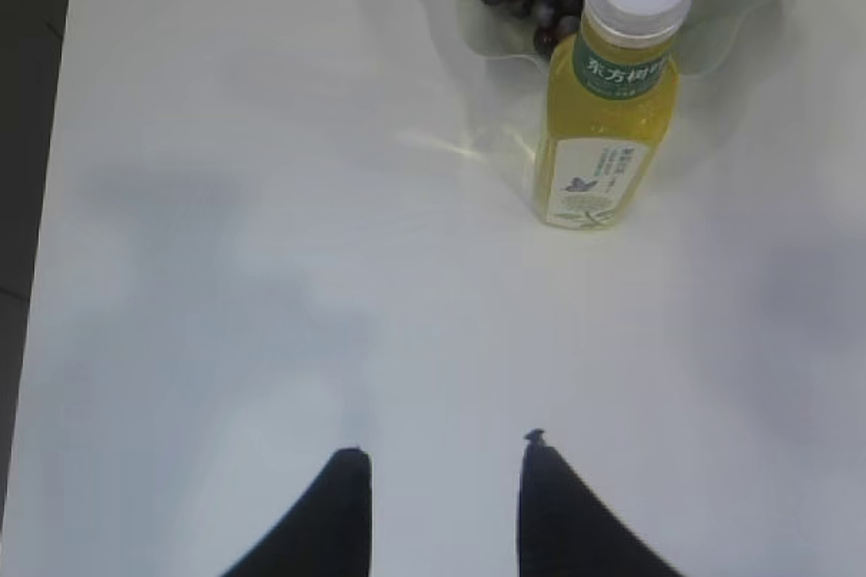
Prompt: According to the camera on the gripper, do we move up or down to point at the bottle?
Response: up

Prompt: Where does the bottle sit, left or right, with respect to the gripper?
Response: right

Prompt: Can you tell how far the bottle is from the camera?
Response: roughly 12.1 inches

